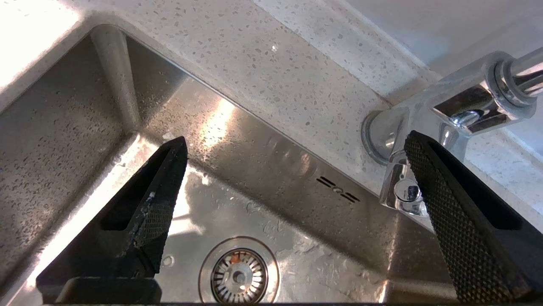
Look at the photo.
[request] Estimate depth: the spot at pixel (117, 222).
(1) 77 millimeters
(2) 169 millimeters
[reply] (1)
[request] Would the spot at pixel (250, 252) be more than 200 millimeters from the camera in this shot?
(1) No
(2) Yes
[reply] (2)
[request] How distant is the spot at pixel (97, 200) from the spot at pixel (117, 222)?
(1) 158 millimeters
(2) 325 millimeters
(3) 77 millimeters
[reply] (2)
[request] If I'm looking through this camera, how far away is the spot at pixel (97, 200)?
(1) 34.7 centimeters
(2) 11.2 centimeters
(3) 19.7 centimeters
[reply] (1)
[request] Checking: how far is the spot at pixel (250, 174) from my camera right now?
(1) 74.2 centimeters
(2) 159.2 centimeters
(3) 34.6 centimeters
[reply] (3)
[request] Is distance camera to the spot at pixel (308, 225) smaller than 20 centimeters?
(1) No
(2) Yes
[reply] (1)
